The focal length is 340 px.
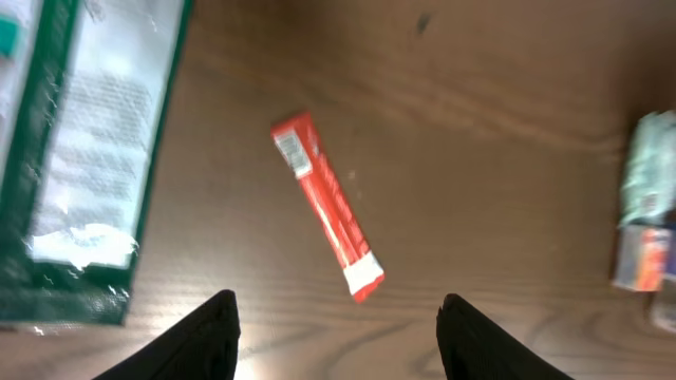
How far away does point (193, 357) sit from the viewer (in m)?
0.07

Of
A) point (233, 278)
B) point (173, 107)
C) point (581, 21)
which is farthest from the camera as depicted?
point (581, 21)

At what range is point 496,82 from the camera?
32.4 centimetres

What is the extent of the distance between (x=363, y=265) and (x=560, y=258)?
239 mm

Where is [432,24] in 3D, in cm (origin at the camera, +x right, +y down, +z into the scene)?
(7.9, -14.3, 29.4)

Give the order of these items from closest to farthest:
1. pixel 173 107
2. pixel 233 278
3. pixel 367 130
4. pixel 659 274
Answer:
pixel 173 107 → pixel 233 278 → pixel 367 130 → pixel 659 274

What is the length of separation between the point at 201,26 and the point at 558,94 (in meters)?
0.34

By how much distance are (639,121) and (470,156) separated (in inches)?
9.93

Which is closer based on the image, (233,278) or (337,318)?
(233,278)

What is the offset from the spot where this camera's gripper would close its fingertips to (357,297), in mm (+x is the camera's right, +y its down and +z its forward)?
(15, 57, 197)

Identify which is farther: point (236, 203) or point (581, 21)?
point (581, 21)

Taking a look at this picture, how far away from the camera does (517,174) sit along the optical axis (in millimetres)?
343

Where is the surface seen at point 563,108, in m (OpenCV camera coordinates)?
(0.234, -0.087, 0.358)

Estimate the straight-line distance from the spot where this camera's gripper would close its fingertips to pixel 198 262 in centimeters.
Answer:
18.1

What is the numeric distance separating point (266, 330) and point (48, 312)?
0.459 feet

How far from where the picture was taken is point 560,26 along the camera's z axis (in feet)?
1.14

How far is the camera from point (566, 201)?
371 millimetres

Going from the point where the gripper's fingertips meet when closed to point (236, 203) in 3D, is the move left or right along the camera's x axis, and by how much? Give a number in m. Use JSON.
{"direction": "left", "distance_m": 0.076}

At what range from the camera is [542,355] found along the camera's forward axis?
14.94 inches

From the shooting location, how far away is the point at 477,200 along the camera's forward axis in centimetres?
32.8

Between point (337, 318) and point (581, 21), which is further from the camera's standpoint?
point (581, 21)

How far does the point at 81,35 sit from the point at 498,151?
0.34 metres

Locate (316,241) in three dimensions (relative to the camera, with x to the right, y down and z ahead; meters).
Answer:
(-0.020, 0.040, 0.274)

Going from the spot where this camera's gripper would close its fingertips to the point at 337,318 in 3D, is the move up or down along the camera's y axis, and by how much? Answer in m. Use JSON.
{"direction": "down", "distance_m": 0.073}

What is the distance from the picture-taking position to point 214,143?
0.792ft

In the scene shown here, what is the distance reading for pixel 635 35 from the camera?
387mm

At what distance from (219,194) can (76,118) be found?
94 mm
